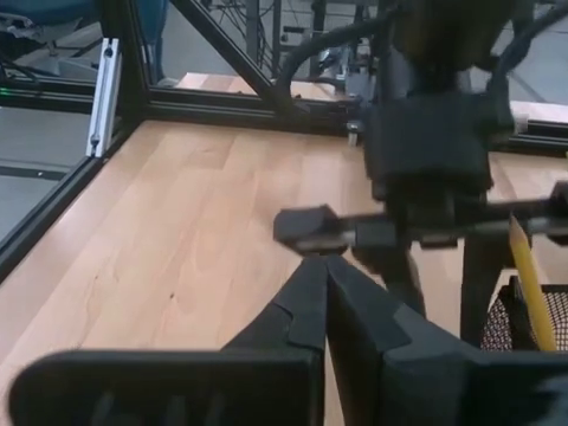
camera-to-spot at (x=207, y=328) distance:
11 in
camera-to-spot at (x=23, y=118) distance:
89 in
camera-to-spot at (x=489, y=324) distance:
8 in
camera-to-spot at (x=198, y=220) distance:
15 in
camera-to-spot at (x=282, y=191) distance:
17 in
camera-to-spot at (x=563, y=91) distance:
113 in
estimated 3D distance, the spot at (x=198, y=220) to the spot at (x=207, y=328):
5 in
